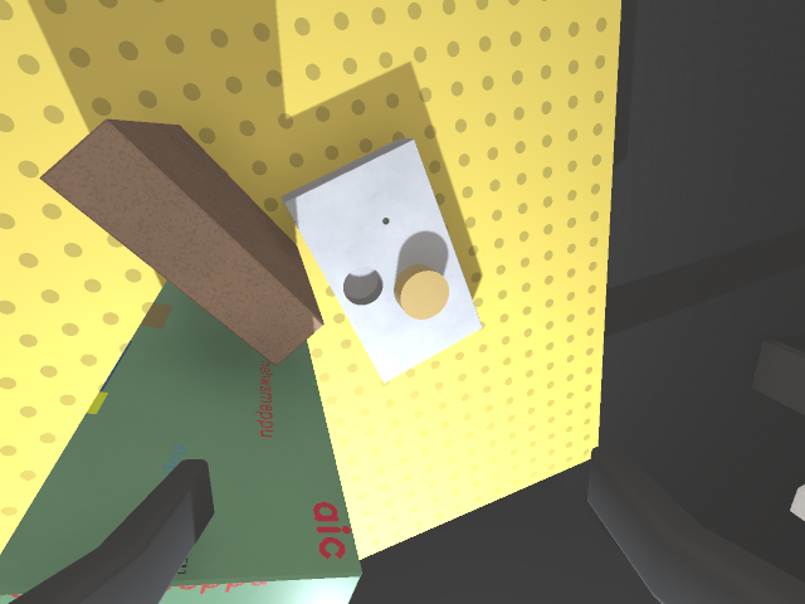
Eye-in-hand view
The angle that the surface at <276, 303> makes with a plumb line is 90 degrees.
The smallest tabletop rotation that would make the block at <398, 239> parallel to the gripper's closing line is 68 degrees.
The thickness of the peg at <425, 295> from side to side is 4.1 cm.
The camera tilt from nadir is 29 degrees.
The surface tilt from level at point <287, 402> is 90 degrees.
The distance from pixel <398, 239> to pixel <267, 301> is 15.6 cm.
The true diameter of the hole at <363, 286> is 3.2 cm.
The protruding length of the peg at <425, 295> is 1.8 cm.
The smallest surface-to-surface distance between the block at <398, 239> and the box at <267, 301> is 0.8 cm.
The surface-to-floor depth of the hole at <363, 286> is 1.5 cm.
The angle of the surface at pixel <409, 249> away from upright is 90 degrees.
